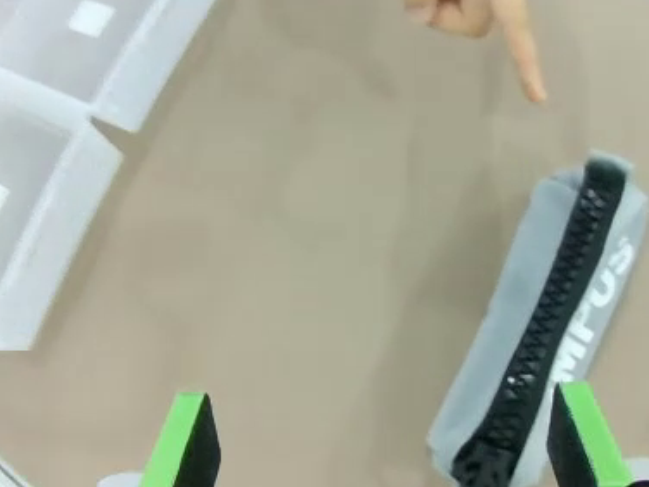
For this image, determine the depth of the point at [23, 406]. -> ~49.9 centimetres
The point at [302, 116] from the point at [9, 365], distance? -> ~34.1 centimetres
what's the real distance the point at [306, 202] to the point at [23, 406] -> ~30.8 centimetres
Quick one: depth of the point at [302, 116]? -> ~49.4 centimetres
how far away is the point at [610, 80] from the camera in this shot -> ~43.5 centimetres
